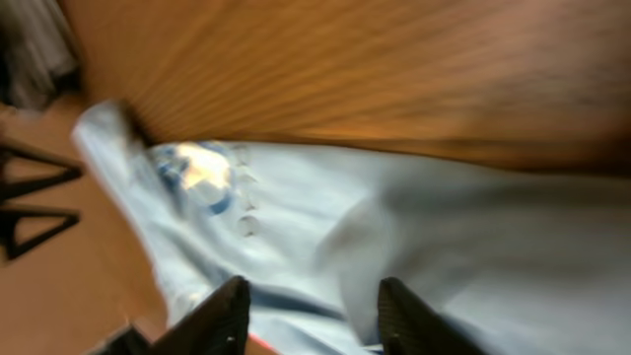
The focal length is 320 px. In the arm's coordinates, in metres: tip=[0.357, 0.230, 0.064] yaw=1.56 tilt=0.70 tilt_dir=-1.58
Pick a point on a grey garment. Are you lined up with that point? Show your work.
Grey garment: pixel (505, 243)
Spot straight below the gripper: (410, 207)
Gap right in the image ≈ 0.037 m
Gap up in the image ≈ -0.002 m
Image right, in the arm's axes = (cos(yaw), sin(yaw)) = (cos(1.56), sin(1.56)) = (0.011, 1.000)
Image up, in the arm's axes = (-sin(yaw), cos(yaw)) = (-1.000, 0.011)
Move = gap right × image right + gap up × image up = 0.037 × (0.011, 1.000) + (-0.002) × (-1.000, 0.011) = (0.002, 0.037) m
Target = tip + move = (0.357, 0.230) + (0.002, 0.037) = (0.359, 0.267) m
Length of the move = √(0.002² + 0.037²) = 0.037 m
Lined up (within 0.02 m)? 0.037 ≥ 0.02, so no
